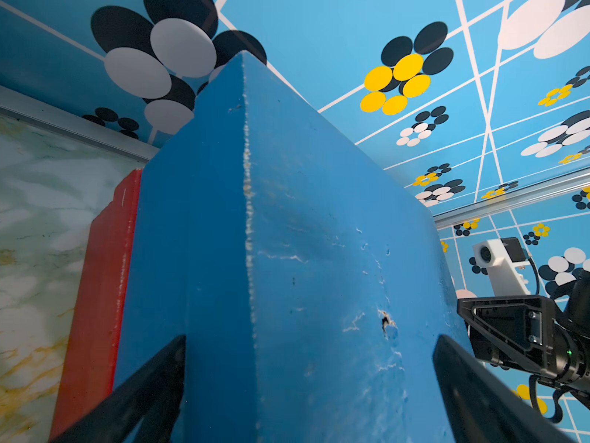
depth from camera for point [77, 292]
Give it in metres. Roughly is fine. About 0.23 metres.
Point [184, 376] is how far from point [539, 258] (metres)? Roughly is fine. About 0.83 metres.
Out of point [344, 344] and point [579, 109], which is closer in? Point [344, 344].
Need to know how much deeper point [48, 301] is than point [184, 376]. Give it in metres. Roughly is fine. About 0.12 metres.
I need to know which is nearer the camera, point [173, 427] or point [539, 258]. Point [173, 427].
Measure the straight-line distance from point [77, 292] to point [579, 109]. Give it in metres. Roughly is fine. About 0.68 metres.
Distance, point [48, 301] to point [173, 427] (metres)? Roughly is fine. About 0.20 metres.
